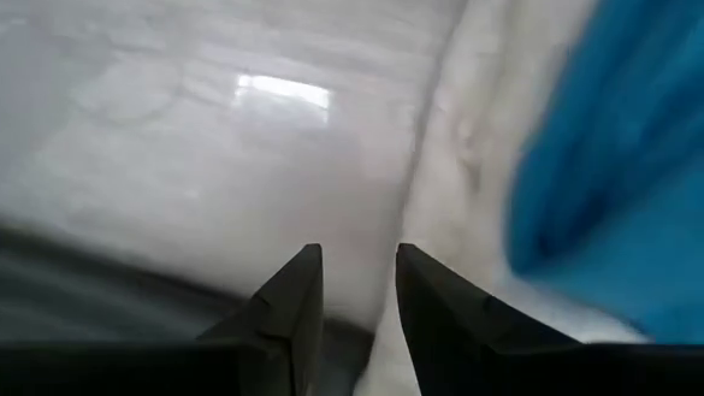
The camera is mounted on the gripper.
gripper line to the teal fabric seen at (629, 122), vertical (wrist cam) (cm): 2.9 up
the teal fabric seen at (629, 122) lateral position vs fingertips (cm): 11.5 right
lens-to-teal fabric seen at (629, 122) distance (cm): 15.6
